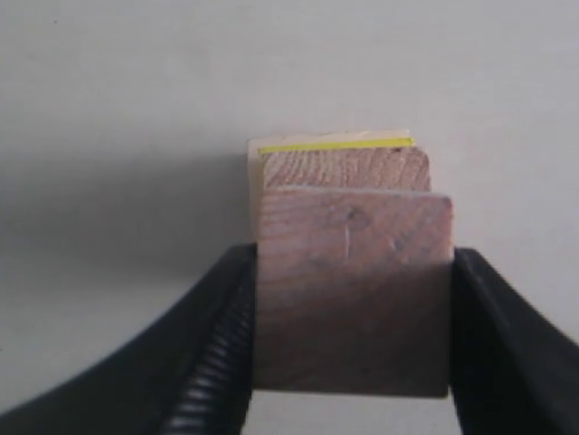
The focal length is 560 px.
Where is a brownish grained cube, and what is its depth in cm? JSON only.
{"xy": [353, 292], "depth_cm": 9.8}
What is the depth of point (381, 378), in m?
0.071
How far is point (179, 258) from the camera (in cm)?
33.8
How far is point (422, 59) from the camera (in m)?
0.357
